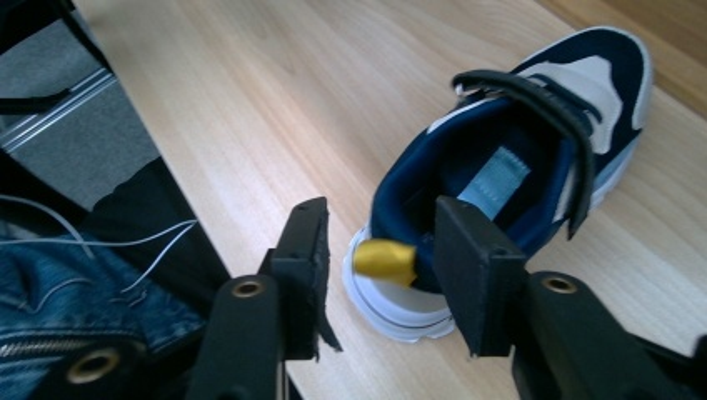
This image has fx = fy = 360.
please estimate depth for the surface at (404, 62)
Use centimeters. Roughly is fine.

around 28cm

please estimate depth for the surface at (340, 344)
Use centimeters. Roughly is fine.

around 22cm

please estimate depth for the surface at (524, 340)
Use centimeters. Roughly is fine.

around 7cm

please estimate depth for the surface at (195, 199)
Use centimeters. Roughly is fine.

around 28cm

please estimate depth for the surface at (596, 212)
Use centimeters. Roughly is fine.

around 22cm

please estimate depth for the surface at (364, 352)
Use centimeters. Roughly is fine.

around 22cm

